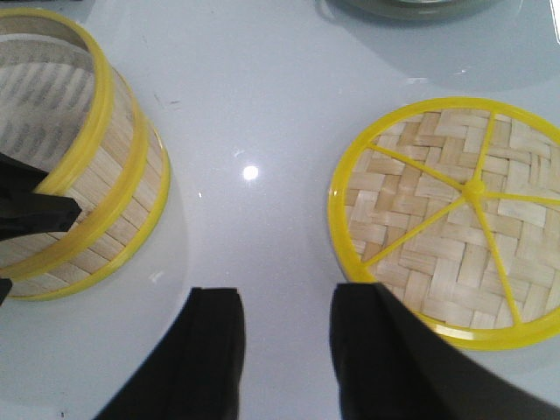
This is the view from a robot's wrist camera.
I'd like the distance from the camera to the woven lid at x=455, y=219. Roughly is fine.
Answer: 330 mm
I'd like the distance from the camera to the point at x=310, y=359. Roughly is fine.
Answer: 336 mm
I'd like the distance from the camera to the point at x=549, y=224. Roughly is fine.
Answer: 325 mm
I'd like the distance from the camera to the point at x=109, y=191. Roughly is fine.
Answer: 335 mm
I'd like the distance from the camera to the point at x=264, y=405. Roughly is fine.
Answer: 326 mm
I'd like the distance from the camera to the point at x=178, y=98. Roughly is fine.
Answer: 470 mm
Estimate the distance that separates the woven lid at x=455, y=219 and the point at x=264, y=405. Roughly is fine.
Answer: 202 mm
